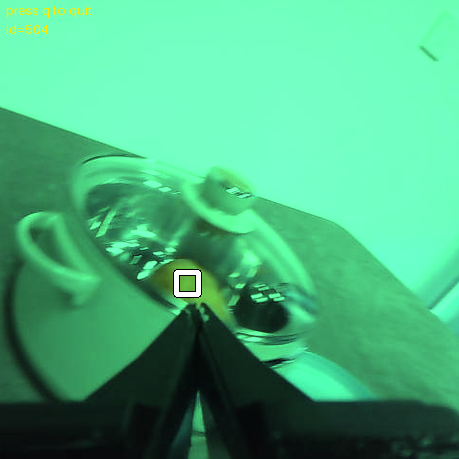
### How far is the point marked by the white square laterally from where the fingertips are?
0.7cm to the left

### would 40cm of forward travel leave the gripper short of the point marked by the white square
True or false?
false

